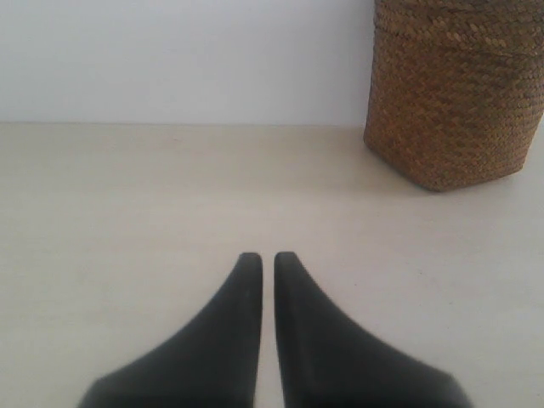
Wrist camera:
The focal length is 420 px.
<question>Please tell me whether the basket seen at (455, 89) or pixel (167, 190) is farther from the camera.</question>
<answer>pixel (167, 190)</answer>
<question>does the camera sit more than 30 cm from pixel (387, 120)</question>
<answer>yes</answer>
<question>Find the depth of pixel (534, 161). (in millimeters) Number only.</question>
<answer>609</answer>
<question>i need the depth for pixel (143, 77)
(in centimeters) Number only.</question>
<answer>63.0</answer>
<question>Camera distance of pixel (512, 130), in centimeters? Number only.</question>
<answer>47.2</answer>
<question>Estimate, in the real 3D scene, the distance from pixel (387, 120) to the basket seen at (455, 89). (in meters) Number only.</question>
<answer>0.099</answer>
